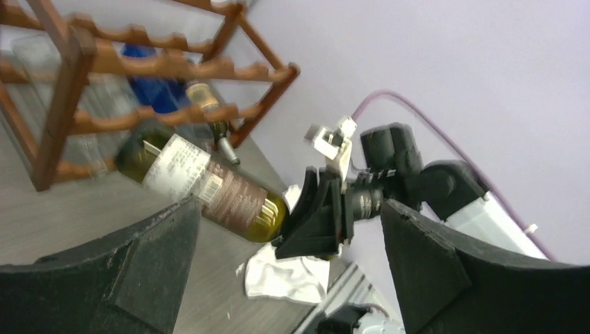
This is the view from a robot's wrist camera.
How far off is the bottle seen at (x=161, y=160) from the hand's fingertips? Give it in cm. approx. 21.2cm
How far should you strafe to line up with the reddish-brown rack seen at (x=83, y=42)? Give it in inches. left by 8.2in
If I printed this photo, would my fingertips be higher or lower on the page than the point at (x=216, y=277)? higher
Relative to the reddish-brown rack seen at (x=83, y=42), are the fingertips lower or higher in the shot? lower
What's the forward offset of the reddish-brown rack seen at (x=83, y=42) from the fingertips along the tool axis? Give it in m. approx. 0.204m
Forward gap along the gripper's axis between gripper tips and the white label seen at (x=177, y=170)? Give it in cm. approx. 11.9cm
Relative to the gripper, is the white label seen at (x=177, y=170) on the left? yes
